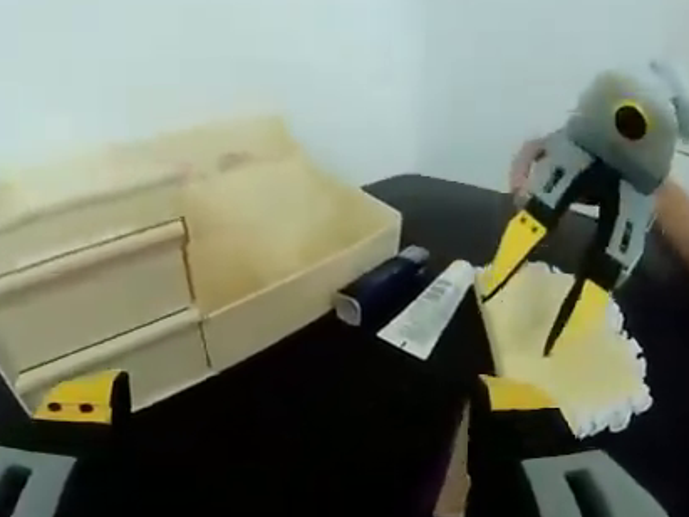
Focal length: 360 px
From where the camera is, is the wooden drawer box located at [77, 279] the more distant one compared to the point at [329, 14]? no
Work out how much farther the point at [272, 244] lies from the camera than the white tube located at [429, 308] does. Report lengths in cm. 5.3 cm
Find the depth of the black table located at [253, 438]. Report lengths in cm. 18.9 cm
